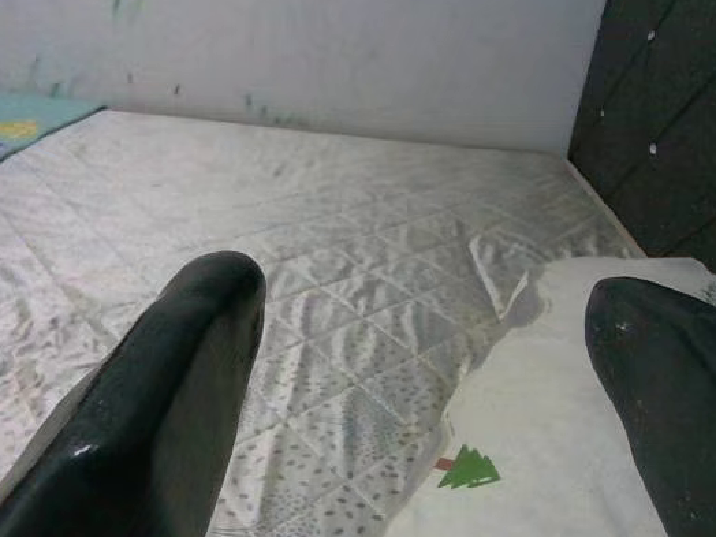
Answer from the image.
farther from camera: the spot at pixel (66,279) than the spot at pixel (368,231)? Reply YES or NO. NO
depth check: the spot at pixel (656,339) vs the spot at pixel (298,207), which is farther the spot at pixel (298,207)
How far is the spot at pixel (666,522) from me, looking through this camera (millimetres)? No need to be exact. 79 mm
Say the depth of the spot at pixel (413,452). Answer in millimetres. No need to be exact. 586 mm
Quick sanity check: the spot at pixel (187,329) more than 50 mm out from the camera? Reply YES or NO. YES
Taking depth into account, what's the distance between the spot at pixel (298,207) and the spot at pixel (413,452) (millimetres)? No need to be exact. 603 mm
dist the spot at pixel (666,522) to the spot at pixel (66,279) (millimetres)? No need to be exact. 865 mm
